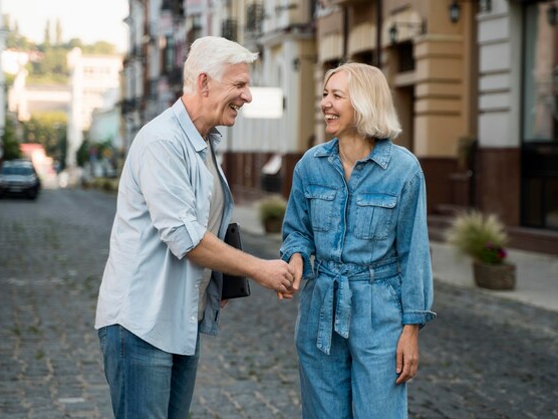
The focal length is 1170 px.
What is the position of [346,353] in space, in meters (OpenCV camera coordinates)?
(0.25, 0.52, 4.28)

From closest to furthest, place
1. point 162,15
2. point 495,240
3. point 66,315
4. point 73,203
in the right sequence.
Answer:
point 66,315 < point 495,240 < point 73,203 < point 162,15

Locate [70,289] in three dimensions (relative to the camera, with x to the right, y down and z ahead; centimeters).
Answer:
(-250, 96, 1407)

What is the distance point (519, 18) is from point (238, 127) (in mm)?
25752

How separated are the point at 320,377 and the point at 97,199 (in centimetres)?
4765

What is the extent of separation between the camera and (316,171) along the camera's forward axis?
4349mm

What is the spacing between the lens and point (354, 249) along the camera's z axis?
4202 mm

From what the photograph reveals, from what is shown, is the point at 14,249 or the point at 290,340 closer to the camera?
the point at 290,340

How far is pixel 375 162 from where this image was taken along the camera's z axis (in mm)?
4257

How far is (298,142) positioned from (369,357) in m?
32.7

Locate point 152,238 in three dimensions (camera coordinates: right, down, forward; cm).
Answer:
(-43, 10, 398)

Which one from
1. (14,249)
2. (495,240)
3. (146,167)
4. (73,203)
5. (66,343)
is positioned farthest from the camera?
(73,203)

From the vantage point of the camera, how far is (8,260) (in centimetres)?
1820

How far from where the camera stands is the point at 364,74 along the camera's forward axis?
4233 millimetres

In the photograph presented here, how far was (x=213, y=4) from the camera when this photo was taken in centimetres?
5201

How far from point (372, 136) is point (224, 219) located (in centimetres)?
62

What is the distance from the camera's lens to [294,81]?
1475 inches

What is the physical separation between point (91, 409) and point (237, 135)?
1552 inches

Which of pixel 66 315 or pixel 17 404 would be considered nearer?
pixel 17 404

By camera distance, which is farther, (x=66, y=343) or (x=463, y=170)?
(x=463, y=170)

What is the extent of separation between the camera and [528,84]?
69.5 ft

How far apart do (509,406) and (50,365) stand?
341 cm

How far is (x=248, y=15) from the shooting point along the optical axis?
43336 mm
